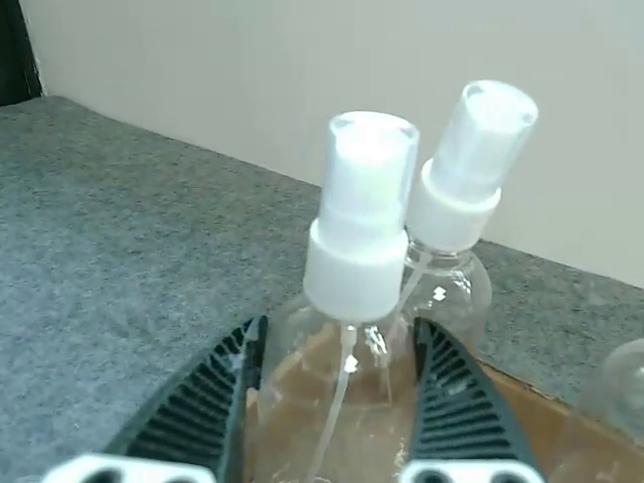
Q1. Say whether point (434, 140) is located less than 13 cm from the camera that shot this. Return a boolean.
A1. False

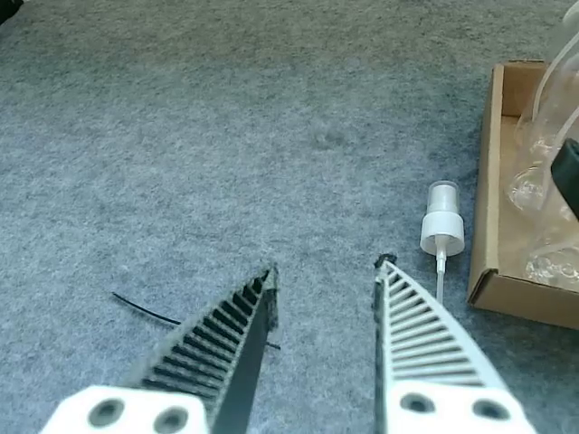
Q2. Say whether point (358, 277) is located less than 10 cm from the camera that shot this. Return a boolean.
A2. False

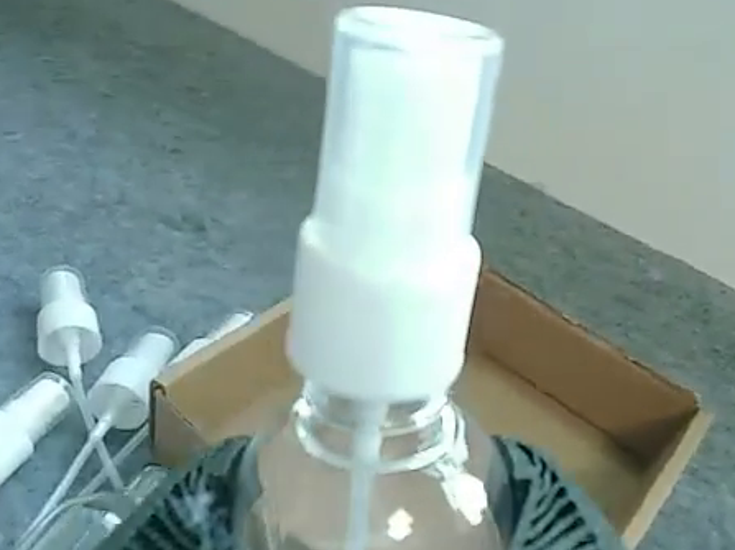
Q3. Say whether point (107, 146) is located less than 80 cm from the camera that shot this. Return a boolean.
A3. True

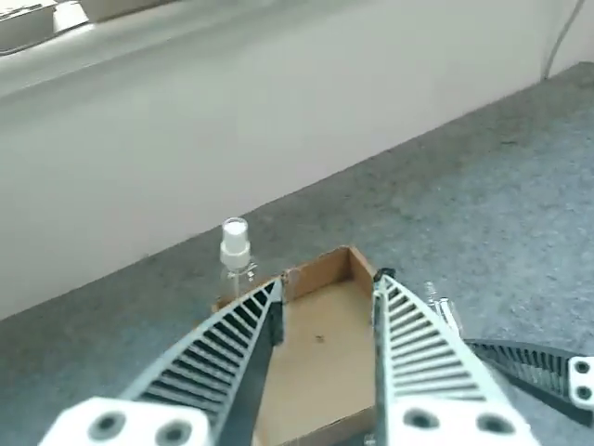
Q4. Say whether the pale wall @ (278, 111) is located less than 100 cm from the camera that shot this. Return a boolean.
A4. True

